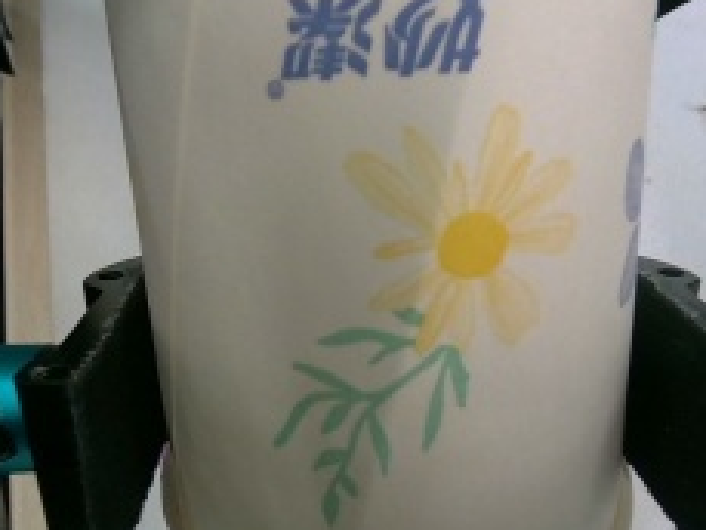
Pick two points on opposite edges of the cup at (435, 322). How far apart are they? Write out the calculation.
Actual size: about 5.9 cm
Opposite edges: (155, 322), (630, 322)
Apparent size = 630 - 155 = 475 px
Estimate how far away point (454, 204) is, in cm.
6.7
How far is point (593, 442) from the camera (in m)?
0.085
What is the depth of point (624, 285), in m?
0.082
